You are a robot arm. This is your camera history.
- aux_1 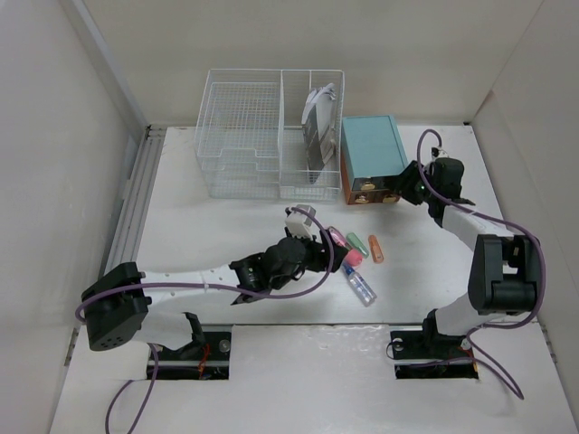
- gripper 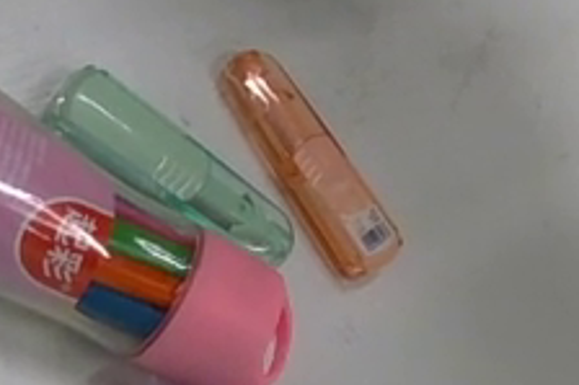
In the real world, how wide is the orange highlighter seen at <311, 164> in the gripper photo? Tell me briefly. Somewhere near 25 millimetres.
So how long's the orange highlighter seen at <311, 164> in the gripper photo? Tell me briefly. around 86 millimetres
